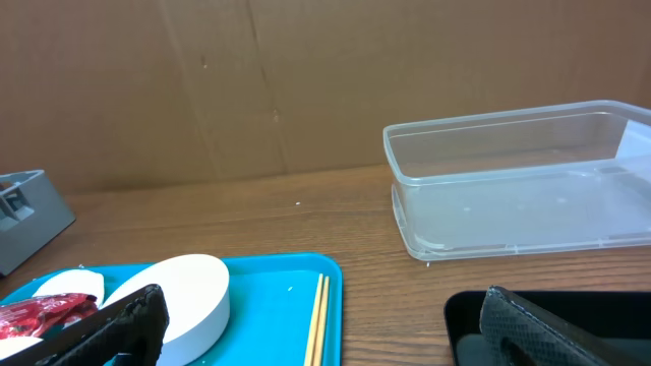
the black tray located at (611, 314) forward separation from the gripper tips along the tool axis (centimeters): 11.4
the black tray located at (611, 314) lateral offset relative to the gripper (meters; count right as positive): 0.218
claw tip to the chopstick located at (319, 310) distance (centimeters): 24.4
